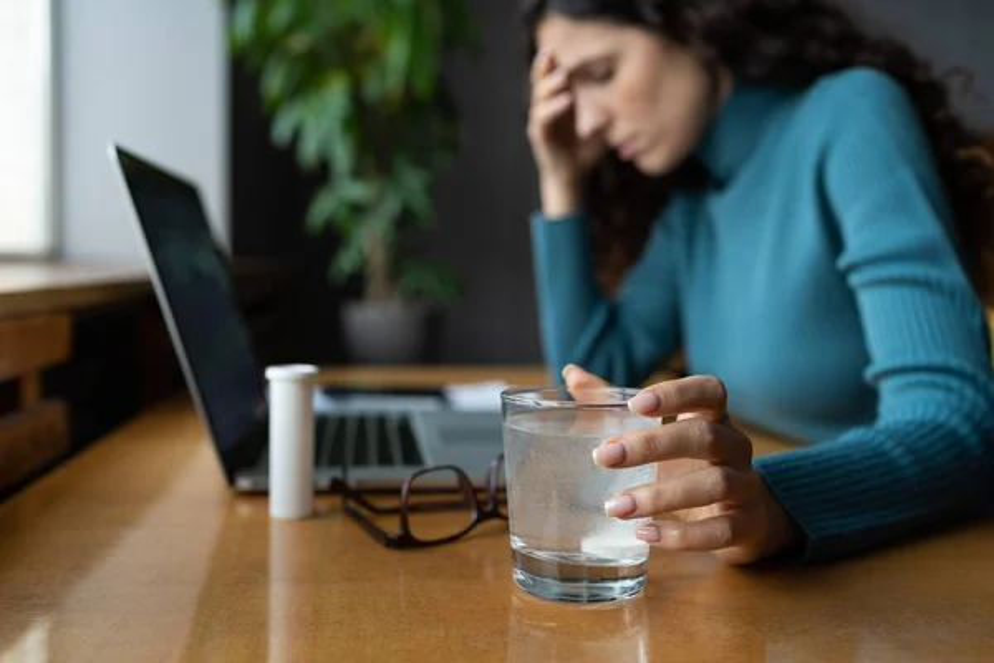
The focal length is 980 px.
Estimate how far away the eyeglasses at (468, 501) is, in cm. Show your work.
Endpoints: (330, 490), (503, 465)
True span ≈ 12.9 cm
Span in pixels = √((503 - 330)² + (490 - 465)²) = 175 px
Distance from the camera = focal length · true span / span in pixels = 980 · 12.9 / 175 = 72.2 cm
